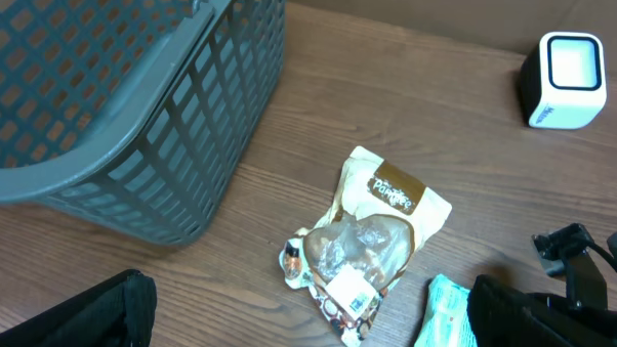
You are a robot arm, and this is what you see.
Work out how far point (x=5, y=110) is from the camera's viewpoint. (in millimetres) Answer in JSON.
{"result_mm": 374}
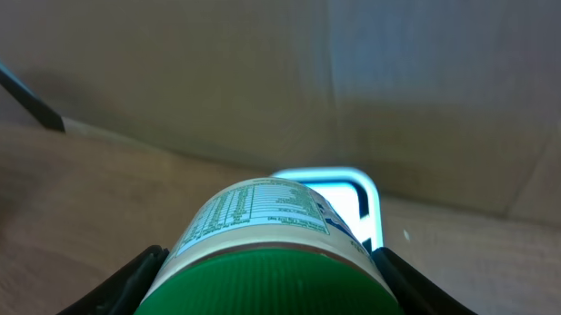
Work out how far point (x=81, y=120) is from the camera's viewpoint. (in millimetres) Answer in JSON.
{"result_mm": 486}
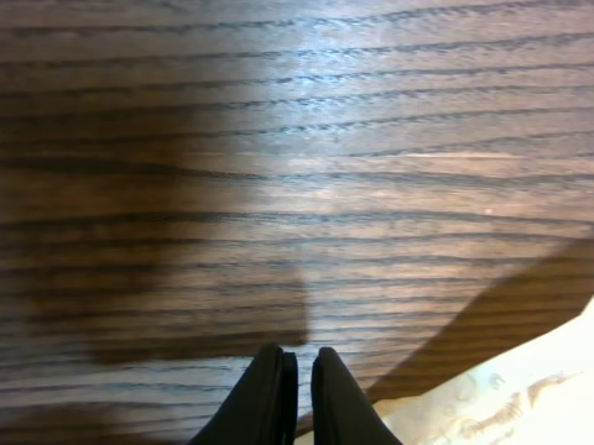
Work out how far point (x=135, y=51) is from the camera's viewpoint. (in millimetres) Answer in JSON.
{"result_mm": 80}
